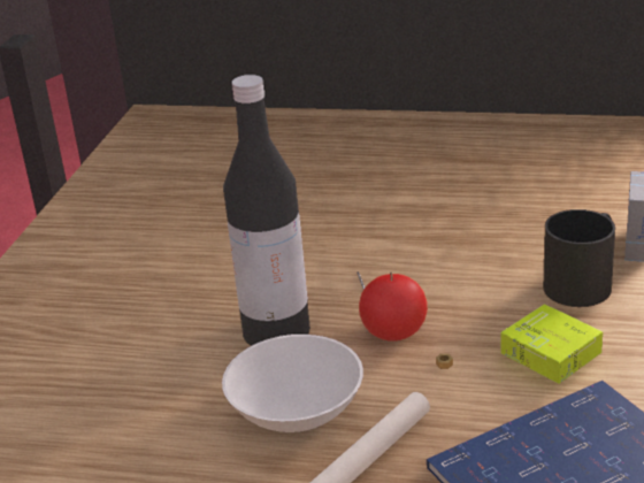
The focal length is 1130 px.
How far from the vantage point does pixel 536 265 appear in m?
1.347

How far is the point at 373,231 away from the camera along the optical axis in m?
1.445

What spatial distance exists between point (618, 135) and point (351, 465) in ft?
2.640

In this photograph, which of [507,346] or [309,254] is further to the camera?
[309,254]

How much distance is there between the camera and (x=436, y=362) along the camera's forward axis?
1.192m

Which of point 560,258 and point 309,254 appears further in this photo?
point 309,254

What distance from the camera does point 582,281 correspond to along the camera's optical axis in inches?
49.07

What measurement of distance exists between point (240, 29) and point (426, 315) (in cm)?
70.8

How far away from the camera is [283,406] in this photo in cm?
114.8

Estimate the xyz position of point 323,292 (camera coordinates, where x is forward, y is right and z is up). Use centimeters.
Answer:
(133.2, 0.2, -6.0)

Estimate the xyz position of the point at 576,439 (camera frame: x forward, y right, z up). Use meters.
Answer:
(1.057, 0.239, -0.187)

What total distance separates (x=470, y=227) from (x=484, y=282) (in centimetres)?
13.1

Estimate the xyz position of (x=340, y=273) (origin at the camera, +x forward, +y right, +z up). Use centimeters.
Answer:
(136.6, 2.3, -3.8)

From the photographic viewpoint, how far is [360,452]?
1049 mm

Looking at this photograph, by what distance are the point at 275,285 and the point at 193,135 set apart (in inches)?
23.65

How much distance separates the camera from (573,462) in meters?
1.031

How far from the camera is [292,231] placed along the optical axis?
1.182 metres

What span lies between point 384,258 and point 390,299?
0.195m

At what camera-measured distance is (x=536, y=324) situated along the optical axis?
3.916 ft

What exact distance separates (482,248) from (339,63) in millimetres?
485
